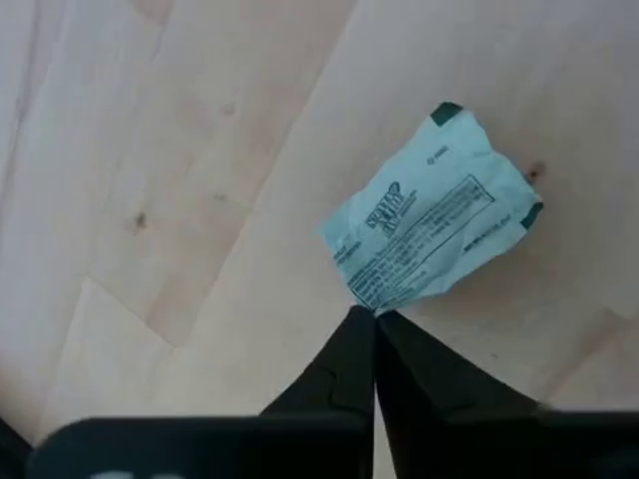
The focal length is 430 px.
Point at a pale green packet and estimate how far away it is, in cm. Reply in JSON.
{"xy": [445, 210], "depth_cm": 10.2}
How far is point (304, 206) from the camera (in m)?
0.126
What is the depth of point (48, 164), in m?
0.158
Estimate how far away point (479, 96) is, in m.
0.100
